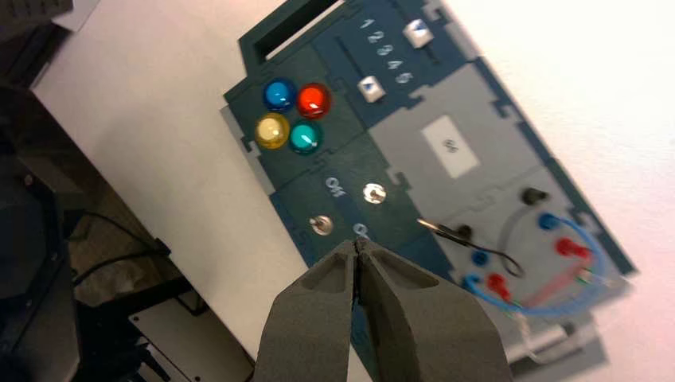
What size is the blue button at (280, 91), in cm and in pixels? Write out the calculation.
True size: about 2.9 cm
Edges: (280, 78), (280, 111)
Size in pixels = 111 - 78 = 33 px
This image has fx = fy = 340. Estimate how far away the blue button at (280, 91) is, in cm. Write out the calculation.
Depth = focal length * true size / size in pixels = 340 * 2.9 / 33 = 29.9 cm
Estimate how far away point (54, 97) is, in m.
0.499
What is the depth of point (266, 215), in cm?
40.9
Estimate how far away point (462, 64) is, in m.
0.275
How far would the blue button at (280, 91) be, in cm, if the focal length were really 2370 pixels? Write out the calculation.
Depth = focal length * true size / size in pixels = 2370 * 2.9 / 33 = 208.3 cm
